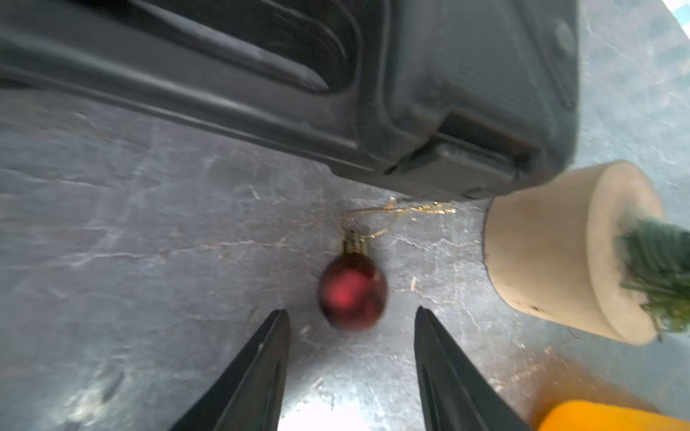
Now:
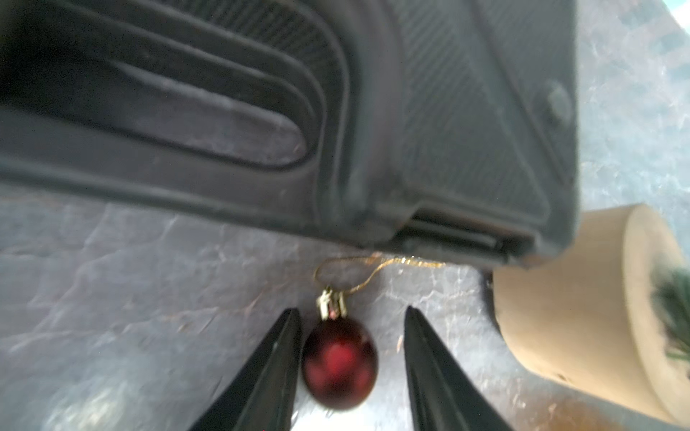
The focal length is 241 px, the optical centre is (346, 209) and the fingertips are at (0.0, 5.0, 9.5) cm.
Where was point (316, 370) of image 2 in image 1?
[332, 293]
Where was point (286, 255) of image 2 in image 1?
[313, 197]
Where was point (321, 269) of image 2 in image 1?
[343, 214]
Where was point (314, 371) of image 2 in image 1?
[330, 293]
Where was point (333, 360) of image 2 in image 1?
[348, 285]
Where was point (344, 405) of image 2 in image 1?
[356, 327]
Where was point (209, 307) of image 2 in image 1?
[245, 240]
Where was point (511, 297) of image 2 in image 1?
[498, 242]
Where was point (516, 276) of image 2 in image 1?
[504, 222]
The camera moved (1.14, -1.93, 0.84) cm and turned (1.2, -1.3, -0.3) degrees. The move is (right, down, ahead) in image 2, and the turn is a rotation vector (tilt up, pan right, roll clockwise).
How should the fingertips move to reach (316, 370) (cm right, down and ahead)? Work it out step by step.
In image 1: (332, 293)
Lens distortion: small
Corrected for the turn = (332, 293) rotated by (-1.2, 1.3, 0.3) degrees = (337, 299)
Shift in y = 299 - 370 = -71 px
Pixels from centre = 299 - 209 = 90 px
Depth = (focal length · move down - pixels from centre · move ahead) / shift = (241 · (-1.93) - 90 · 0.84) / (-71) = (-465.13 - 75.6) / (-71) = -540.73 / (-71) = 7.6 cm
Right of the camera ≈ -1.0 cm
Down from the camera ≈ 4.8 cm
Offset = (right, down, depth) - fingertips = (-1.0, 4.8, 7.6) - (0.0, 5.0, 9.5) = (-1.0, -0.2, -1.9) cm
If I closed now, would that point be between the fingertips? maybe
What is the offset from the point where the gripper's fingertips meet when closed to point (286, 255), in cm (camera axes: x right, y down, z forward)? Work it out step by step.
In image 1: (313, 197)
Lens distortion: small, but non-square pixels can throw off triangulation
Depth ≈ 9.4 cm
Right of the camera = (x - centre x) · depth / focal length = (286 - 346) · 9.4 / 241 = -2.3 cm
Down from the camera = (y - centre y) · depth / focal length = (255 - 209) · 9.4 / 241 = 1.8 cm
Offset = (right, down, depth) - fingertips = (-2.3, 1.8, 9.4) - (0.0, 5.0, 9.5) = (-2.3, -3.2, -0.1) cm
If I closed now, would that point be between the fingertips? no
